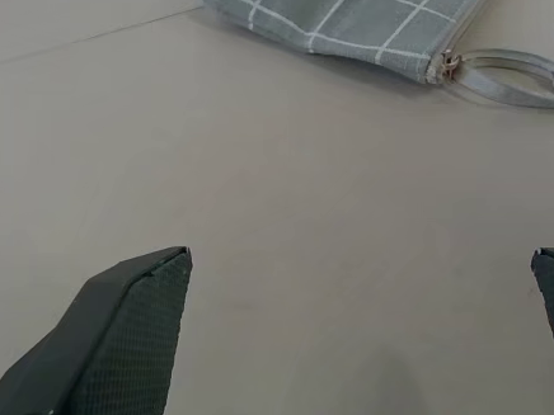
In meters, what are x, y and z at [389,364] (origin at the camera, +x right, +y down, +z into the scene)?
(0.029, 0.041, 0.128)

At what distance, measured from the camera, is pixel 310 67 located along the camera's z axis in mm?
220

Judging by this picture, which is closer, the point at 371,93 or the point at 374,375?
the point at 374,375

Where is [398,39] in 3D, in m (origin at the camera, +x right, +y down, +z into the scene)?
(0.057, -0.078, 0.232)

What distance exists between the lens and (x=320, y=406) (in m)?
0.12

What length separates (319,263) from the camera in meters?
0.15

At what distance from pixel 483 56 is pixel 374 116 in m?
0.07

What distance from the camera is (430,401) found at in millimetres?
120

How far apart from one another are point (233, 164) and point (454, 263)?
0.272 feet

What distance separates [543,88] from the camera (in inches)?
8.43

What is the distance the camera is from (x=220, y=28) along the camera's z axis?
0.798ft

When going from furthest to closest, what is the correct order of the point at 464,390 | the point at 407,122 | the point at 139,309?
1. the point at 407,122
2. the point at 464,390
3. the point at 139,309

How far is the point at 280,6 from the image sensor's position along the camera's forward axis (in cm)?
24.8

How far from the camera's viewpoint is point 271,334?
0.13m

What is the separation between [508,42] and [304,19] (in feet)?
0.32

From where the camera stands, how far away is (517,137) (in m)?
0.19

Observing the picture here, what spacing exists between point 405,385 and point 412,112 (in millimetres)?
115

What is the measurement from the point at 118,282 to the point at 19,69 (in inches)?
7.22

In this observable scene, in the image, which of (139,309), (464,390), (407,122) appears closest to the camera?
(139,309)

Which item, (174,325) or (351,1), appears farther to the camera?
(351,1)

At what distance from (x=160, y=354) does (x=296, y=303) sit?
0.198ft

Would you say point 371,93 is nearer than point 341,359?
No

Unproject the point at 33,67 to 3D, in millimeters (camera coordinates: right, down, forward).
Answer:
(-103, -60, 223)
